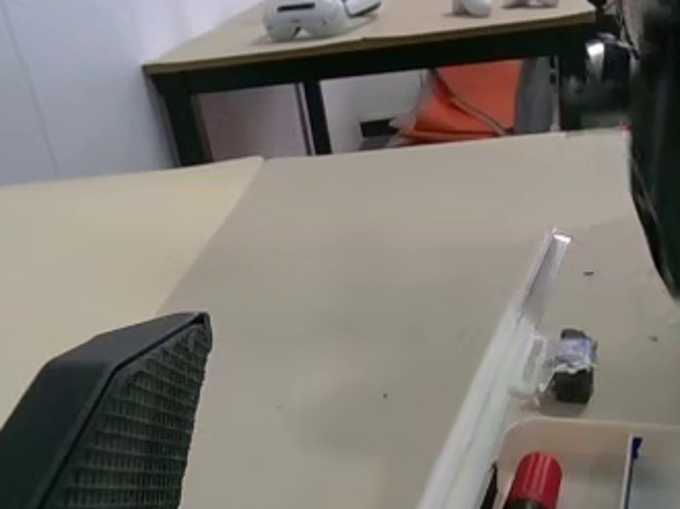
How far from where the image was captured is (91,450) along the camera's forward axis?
7.0 centimetres

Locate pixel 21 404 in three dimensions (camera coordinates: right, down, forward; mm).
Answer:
(-28, 13, 74)

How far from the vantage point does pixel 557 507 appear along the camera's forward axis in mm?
286

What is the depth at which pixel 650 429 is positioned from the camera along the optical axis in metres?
0.302

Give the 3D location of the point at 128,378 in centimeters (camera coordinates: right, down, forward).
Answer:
(-2.0, 1.2, 7.9)

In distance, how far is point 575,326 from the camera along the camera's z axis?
406mm

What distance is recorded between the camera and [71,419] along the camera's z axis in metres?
0.071

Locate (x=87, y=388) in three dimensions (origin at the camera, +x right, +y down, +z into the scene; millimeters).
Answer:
(-22, 12, 75)

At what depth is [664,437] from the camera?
0.986 feet

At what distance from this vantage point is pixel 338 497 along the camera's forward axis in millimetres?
322

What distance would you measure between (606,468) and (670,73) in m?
0.162

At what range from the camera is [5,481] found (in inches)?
2.55

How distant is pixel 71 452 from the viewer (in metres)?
0.068
